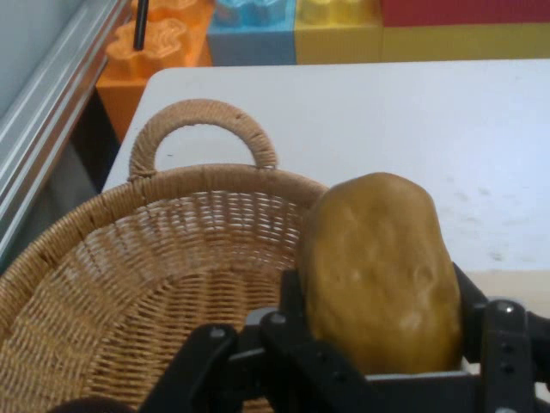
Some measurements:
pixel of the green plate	not visible
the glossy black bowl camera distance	can't see any glossy black bowl
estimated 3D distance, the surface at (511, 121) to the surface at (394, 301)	44.1 centimeters
